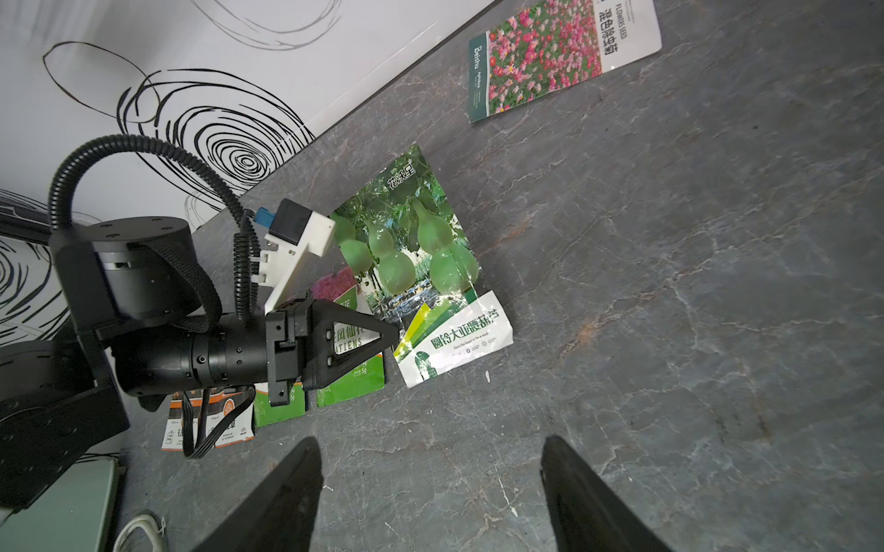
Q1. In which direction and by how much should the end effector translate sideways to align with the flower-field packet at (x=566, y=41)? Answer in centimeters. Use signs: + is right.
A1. 12.9

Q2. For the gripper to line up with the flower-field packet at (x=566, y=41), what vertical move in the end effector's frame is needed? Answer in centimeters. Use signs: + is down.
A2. -14.5

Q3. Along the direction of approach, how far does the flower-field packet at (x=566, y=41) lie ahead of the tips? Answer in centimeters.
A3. 30.6

